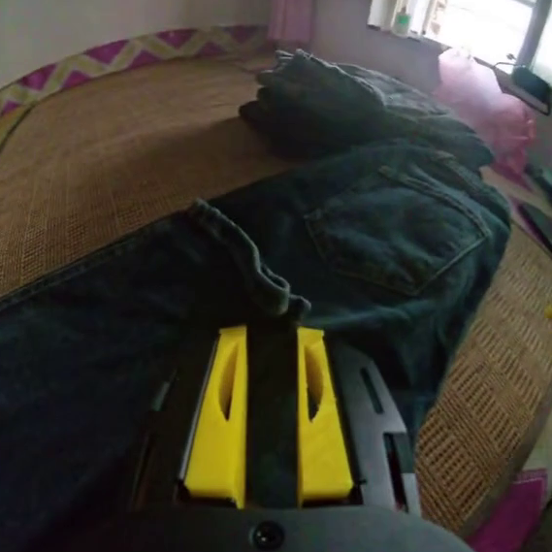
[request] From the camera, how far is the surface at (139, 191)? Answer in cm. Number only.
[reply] 26.0
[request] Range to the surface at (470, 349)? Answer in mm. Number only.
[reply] 182
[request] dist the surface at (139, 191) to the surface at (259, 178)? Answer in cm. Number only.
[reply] 12.5
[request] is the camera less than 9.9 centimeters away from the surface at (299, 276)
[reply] no
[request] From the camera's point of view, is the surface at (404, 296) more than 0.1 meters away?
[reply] yes
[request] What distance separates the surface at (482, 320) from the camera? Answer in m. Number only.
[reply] 0.202
